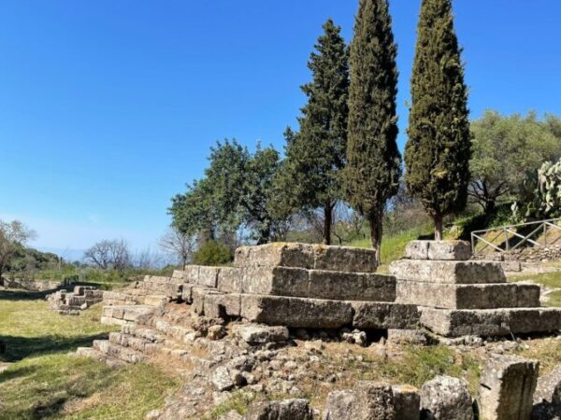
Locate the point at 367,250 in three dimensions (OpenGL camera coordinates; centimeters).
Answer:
(122, -57, -702)

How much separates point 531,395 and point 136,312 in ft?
35.8

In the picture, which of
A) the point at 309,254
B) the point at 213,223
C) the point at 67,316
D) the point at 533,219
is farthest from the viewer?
the point at 213,223

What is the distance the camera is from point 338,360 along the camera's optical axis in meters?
5.71

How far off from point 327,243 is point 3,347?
17.7 metres

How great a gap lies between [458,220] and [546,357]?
22374 millimetres

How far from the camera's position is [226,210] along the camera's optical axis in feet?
117

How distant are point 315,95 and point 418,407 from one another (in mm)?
24367

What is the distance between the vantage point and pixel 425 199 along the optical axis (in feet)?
67.9

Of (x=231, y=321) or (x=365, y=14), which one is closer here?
(x=231, y=321)

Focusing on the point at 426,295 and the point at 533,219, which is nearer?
the point at 426,295

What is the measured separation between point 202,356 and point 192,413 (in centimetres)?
164

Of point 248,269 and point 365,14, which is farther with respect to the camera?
point 365,14

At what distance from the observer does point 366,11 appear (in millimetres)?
22403

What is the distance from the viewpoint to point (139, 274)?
115 ft

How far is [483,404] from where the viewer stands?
451 cm

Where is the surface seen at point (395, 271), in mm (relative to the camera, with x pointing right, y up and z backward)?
(1909, -1018, -8359)

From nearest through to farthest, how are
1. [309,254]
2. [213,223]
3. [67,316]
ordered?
[309,254]
[67,316]
[213,223]

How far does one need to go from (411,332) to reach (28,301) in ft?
68.6

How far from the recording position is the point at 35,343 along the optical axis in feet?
39.6

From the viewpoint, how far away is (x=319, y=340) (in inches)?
245

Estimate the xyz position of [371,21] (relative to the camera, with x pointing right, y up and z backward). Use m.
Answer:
(4.02, 8.40, -22.23)

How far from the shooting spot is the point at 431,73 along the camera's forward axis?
20209 millimetres
